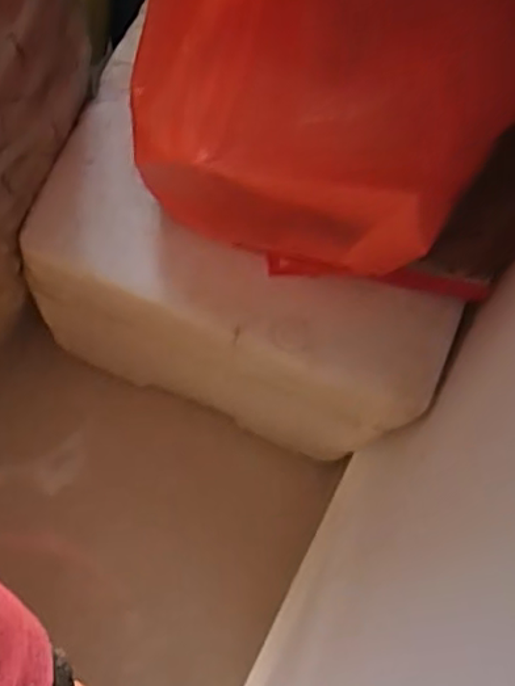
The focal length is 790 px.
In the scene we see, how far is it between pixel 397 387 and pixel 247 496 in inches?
12.00

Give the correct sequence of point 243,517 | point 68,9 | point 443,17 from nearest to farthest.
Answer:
1. point 443,17
2. point 68,9
3. point 243,517

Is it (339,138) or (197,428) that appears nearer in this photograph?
(339,138)

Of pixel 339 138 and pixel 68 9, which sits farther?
pixel 68 9

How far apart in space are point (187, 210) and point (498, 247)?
0.766ft

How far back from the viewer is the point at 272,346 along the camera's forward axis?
594 millimetres

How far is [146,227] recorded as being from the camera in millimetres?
602

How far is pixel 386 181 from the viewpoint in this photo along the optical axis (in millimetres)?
514

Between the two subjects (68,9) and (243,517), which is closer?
(68,9)

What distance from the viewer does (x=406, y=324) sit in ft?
2.01

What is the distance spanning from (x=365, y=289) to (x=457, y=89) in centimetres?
17.3

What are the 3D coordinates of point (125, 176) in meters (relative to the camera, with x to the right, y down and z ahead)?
(-0.103, -0.130, 0.608)

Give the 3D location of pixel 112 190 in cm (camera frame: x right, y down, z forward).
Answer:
(-11.3, -11.9, 60.6)

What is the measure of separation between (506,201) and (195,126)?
0.24 m

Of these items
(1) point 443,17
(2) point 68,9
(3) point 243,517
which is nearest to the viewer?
(1) point 443,17

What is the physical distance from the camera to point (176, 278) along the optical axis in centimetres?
60.0

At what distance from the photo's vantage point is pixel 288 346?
0.60 metres

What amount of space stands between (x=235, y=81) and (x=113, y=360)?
1.216 feet

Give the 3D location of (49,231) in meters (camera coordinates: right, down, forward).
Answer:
(-0.160, -0.086, 0.593)

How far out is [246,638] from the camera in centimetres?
81.0

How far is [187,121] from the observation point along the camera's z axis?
0.51m

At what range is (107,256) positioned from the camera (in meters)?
0.59

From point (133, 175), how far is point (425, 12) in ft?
0.78
